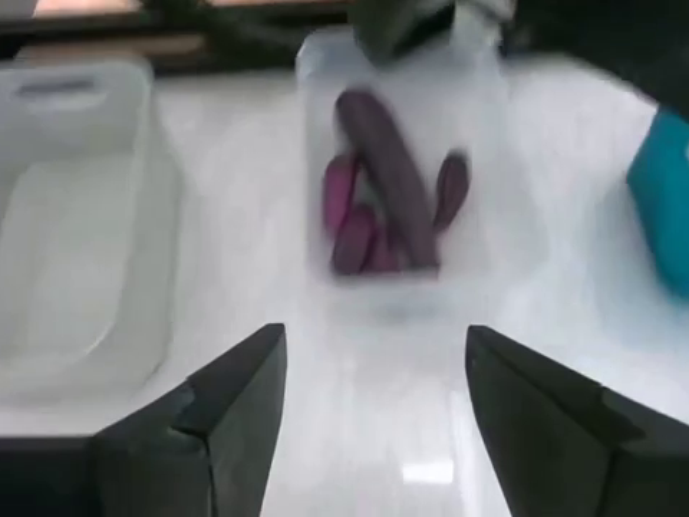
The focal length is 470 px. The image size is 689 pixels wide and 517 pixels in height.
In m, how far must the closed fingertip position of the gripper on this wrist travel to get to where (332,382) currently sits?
0.170

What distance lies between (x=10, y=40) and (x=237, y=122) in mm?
199

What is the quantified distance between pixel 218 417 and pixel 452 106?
342mm

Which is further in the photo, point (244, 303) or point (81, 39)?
point (81, 39)

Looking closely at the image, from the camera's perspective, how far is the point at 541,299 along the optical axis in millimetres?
287

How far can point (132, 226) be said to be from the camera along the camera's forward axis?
230 mm

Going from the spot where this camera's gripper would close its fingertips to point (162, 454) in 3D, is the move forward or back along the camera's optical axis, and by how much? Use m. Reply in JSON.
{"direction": "back", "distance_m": 0.064}

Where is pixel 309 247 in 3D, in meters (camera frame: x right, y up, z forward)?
(-0.024, 0.007, 0.310)

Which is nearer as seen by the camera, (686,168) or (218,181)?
(686,168)

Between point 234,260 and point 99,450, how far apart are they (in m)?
0.279

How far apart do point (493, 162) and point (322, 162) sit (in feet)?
0.402

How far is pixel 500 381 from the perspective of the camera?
8.8 centimetres

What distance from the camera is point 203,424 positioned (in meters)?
0.060

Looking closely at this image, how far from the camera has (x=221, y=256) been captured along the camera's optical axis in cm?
31.0

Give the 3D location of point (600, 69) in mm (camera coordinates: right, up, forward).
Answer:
(72, 53, 131)

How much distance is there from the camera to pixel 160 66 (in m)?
0.377

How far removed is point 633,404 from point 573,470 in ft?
0.045

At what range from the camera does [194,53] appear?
1.226 feet

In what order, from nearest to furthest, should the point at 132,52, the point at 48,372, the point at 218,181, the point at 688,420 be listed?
1. the point at 48,372
2. the point at 688,420
3. the point at 218,181
4. the point at 132,52

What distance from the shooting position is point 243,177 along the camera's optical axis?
33.8cm

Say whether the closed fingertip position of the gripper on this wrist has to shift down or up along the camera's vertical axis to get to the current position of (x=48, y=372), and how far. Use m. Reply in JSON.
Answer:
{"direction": "down", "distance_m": 0.035}

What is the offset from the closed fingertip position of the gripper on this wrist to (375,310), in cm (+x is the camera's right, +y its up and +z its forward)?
(1.0, -1.3, 17.9)

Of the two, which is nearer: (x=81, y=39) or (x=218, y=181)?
(x=218, y=181)

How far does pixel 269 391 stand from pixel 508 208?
0.270 m

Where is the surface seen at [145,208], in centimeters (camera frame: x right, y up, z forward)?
(-10.8, 2.7, 25.1)

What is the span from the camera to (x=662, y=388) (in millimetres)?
261

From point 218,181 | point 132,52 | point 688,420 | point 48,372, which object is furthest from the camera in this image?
point 132,52
